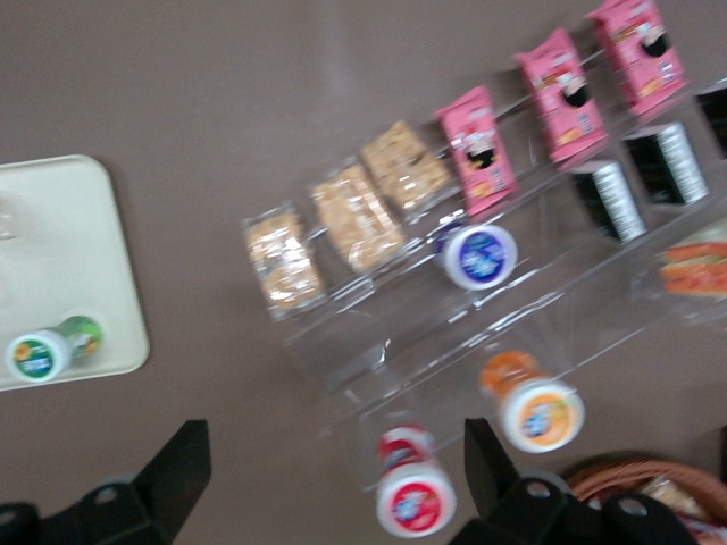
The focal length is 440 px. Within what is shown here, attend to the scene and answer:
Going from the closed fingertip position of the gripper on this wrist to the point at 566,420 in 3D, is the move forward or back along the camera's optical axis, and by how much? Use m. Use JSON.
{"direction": "forward", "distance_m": 0.171}

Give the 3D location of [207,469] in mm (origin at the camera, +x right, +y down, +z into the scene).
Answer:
(-52, 63, 140)

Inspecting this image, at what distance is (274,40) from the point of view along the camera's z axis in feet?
1.62

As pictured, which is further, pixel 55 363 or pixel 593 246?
pixel 593 246

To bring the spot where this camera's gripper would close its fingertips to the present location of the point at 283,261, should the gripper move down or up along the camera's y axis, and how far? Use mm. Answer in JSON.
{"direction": "up", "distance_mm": 66}

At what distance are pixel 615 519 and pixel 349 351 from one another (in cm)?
47.6

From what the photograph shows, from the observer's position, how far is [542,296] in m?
0.55

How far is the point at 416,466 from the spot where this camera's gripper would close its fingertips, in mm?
221

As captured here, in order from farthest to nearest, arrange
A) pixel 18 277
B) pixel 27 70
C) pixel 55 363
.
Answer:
pixel 18 277
pixel 27 70
pixel 55 363

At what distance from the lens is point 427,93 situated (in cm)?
50.8

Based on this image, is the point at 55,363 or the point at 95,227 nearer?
the point at 55,363

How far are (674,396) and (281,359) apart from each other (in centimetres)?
52.3

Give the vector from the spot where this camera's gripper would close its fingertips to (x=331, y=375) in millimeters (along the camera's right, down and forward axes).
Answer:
(-38, 77, 405)

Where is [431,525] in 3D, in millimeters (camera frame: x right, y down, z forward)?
(48, 195, 336)

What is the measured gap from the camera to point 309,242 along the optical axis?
52.3 cm

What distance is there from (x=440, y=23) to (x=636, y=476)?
60.3 cm

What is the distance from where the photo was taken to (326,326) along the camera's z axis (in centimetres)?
55.0

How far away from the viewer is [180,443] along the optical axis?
12.2 centimetres

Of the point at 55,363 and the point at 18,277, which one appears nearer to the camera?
the point at 55,363

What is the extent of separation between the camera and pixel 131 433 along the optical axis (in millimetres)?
565

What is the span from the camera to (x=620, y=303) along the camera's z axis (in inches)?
21.77

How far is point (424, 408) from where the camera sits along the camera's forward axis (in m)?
0.57

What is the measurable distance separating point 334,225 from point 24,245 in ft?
1.24

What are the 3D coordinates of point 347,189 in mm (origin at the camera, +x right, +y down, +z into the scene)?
(-24, -92, 479)

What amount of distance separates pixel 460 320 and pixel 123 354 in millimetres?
427

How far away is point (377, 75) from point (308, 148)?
0.12 metres

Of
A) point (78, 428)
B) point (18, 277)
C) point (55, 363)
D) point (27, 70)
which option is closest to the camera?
point (55, 363)
